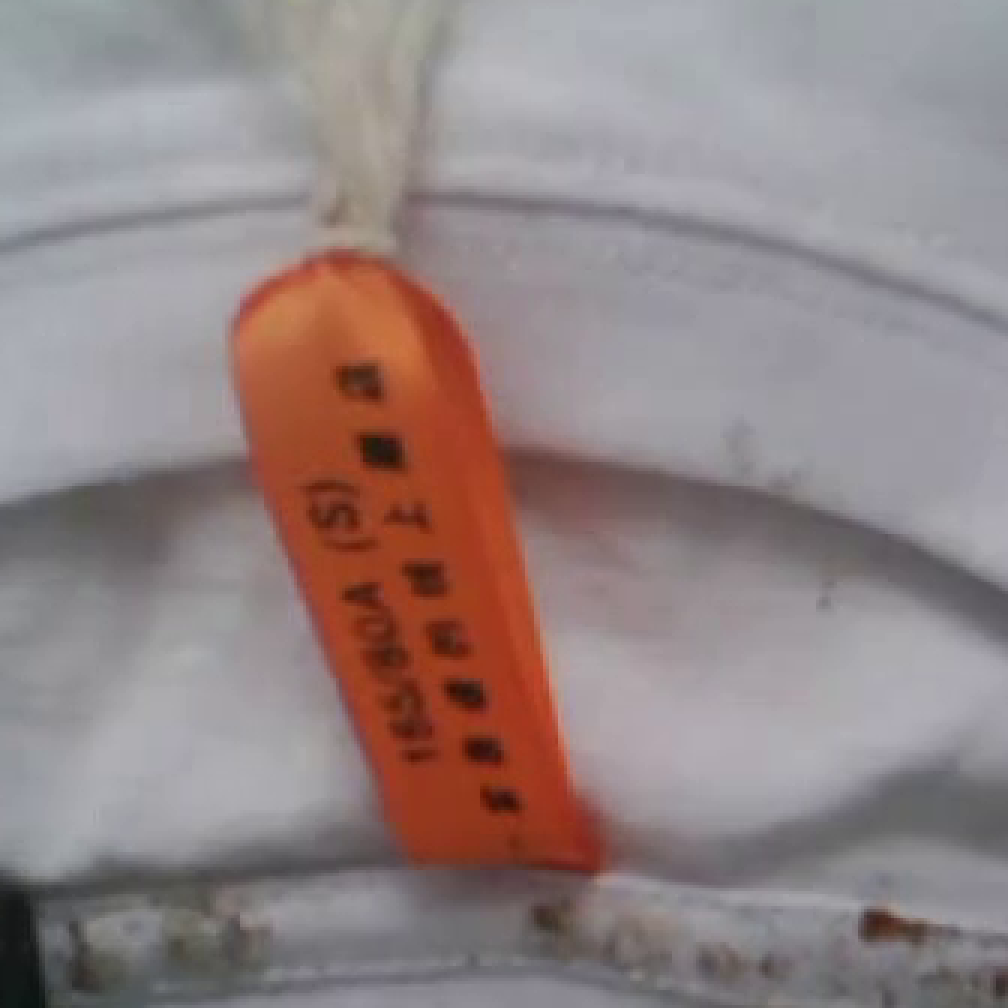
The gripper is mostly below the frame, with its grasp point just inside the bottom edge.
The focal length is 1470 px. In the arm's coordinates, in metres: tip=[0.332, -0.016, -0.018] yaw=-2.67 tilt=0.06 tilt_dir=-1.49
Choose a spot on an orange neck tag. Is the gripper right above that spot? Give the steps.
Orange neck tag: at (415, 589)
Going straight down, the gripper lands at: (638, 1005)
Error right in the image ≈ -0.015 m
Error up in the image ≈ 0.040 m
Image right, in the arm's axes = (cos(yaw), sin(yaw)) = (cos(-2.67), sin(-2.67)) = (-0.891, -0.454)
Image up, in the arm's axes = (-sin(yaw), cos(yaw)) = (0.454, -0.891)
Move = error right × image right + error up × image up = -0.015 × (-0.891, -0.454) + 0.040 × (0.454, -0.891) = (0.032, -0.029) m
New position = tip + move = (0.332, -0.016) + (0.032, -0.029) = (0.364, -0.045) m
Length of the move = √(0.032² + (-0.029)²) = 0.043 m
Lined up (within 0.02 m)? 0.043 ≥ 0.02, so no
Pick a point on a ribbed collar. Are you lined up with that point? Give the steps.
Ribbed collar: at (625, 991)
Going straight down, the gripper lands at: (638, 1005)
Error right in the image ≈ -0.001 m
Error up in the image ≈ 0.004 m
Image right, in the arm's axes = (cos(yaw), sin(yaw)) = (cos(-2.67), sin(-2.67)) = (-0.891, -0.454)
Image up, in the arm's axes = (-sin(yaw), cos(yaw)) = (0.454, -0.891)
Move = error right × image right + error up × image up = -0.001 × (-0.891, -0.454) + 0.004 × (0.454, -0.891) = (0.003, -0.003) m
New position = tip + move = (0.332, -0.016) + (0.003, -0.003) = (0.335, -0.019) m
Length of the move = √(0.003² + (-0.003)²) = 0.004 m
Lined up (within 0.02 m)? 0.004 < 0.02, so yes
